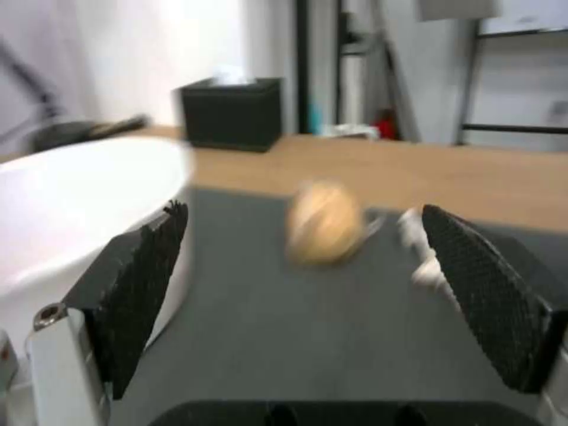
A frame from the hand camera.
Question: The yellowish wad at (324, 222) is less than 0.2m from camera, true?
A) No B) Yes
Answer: A

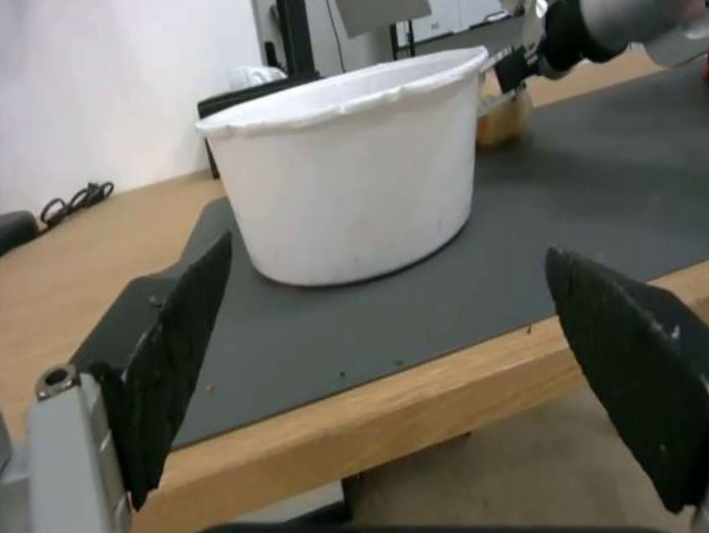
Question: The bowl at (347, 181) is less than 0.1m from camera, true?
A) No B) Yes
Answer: A

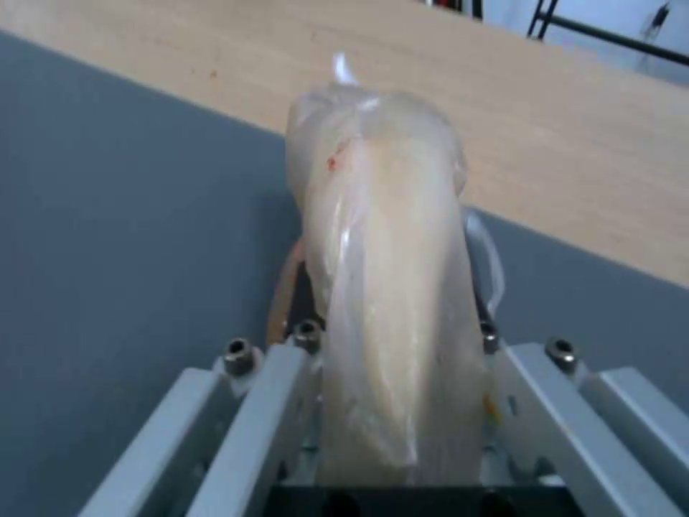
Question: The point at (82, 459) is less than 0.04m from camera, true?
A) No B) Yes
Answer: A

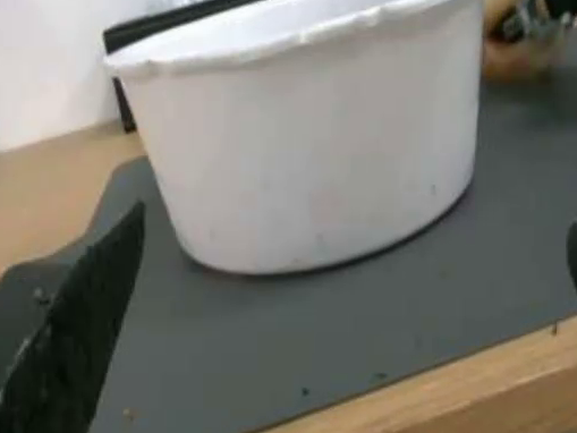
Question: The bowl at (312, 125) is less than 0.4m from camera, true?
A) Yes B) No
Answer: A

